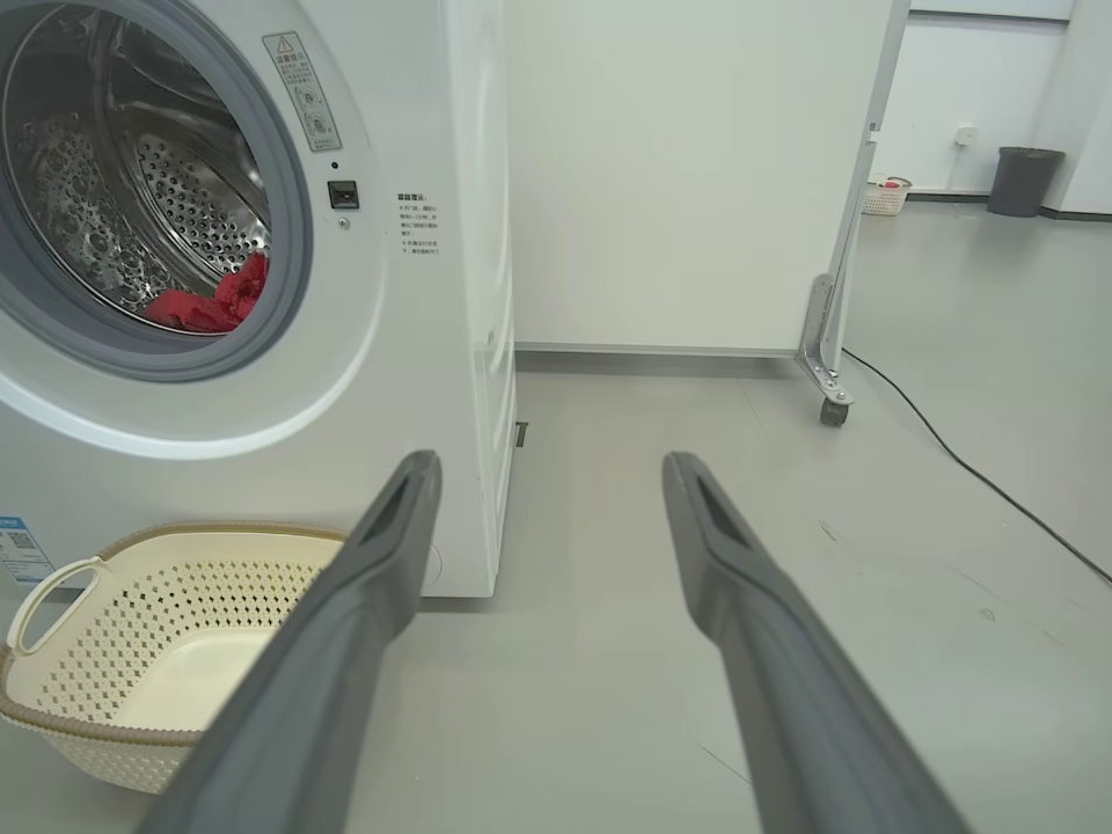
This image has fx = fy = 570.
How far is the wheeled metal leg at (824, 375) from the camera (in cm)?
110.7
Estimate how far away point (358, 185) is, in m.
0.431
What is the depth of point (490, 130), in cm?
56.5
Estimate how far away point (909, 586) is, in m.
0.702
